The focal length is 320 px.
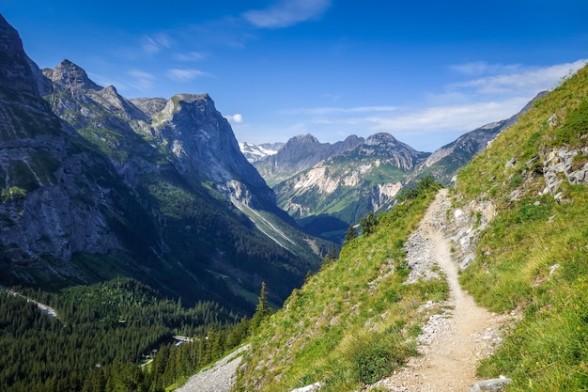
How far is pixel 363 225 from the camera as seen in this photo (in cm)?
5956

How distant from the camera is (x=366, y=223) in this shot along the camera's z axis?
195 feet

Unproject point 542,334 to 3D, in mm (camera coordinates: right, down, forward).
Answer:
(7061, 3924, 9031)

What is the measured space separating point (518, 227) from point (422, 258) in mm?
8223

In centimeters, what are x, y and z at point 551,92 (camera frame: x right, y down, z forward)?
(2698, -1081, 3325)

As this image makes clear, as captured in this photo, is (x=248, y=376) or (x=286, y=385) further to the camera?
(x=248, y=376)

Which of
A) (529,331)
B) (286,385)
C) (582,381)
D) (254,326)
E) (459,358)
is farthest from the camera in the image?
(254,326)

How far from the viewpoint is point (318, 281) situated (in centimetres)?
4106

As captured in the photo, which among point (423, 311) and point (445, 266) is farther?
point (445, 266)

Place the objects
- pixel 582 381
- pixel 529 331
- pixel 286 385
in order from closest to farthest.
pixel 582 381
pixel 529 331
pixel 286 385

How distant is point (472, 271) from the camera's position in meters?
21.8

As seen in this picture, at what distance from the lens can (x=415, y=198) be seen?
1752 inches

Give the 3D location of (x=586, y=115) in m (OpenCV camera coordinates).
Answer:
(19.78, -5.46, 21.48)

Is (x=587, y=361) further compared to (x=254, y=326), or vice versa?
(x=254, y=326)

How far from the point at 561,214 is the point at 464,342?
1120 cm

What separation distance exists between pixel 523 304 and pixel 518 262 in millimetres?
4755

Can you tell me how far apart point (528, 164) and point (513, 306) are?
50.2ft

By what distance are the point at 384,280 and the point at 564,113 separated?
19.6 metres

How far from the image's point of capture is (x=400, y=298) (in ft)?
75.7

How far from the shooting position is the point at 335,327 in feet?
83.1

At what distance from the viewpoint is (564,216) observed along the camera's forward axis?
18.3m

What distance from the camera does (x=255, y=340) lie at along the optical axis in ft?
133

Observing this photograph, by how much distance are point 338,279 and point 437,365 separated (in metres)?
22.7
